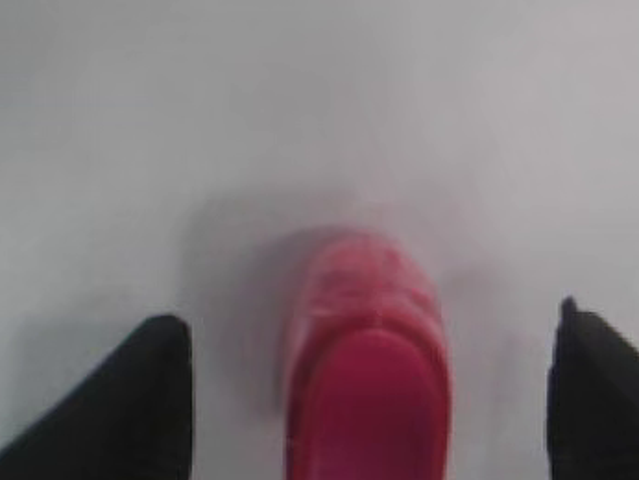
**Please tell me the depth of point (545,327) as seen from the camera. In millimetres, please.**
roughly 140 millimetres

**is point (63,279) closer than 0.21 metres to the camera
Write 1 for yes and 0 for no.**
1

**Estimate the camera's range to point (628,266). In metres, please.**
roughly 0.138 metres

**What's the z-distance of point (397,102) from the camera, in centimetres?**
roughly 13.4 centimetres

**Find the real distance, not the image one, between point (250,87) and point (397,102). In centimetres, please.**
roughly 2.2 centimetres

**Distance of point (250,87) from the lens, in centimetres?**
roughly 13.4 centimetres

